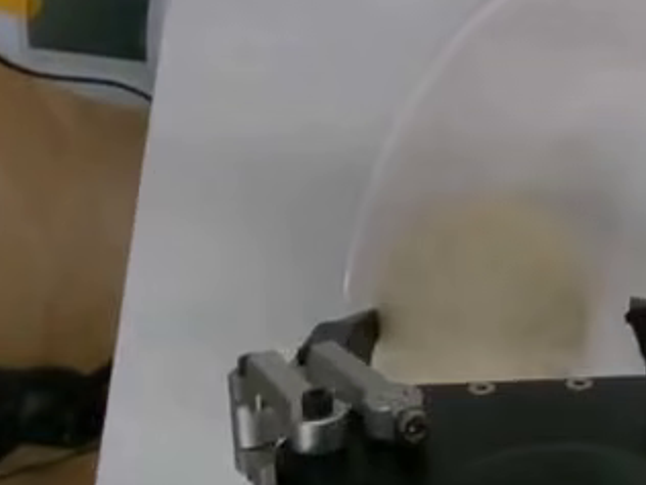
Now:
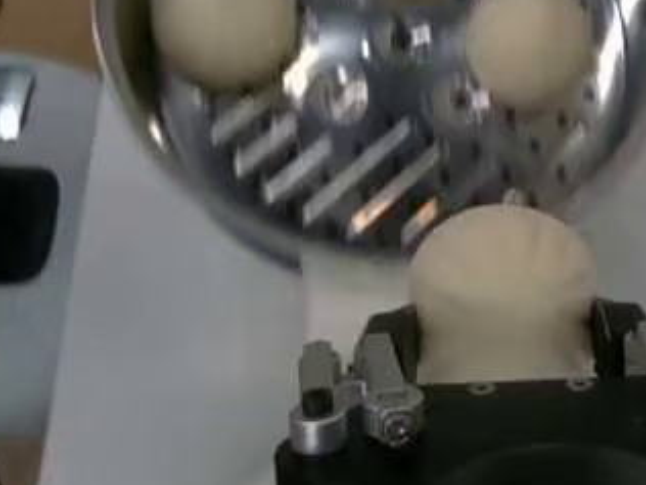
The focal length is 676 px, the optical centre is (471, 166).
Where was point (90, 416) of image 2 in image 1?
out of view
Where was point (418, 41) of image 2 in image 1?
out of view
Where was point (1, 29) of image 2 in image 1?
out of view
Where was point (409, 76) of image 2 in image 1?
out of view
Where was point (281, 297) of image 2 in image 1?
out of view
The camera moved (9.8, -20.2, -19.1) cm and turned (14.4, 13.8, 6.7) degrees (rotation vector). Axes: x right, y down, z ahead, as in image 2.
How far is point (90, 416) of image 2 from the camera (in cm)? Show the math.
In image 1: out of view, so can't triangulate
Depth by eye ≈ 45.5 cm
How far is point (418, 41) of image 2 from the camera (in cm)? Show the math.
In image 1: out of view, so can't triangulate
Depth by eye ≈ 40.8 cm
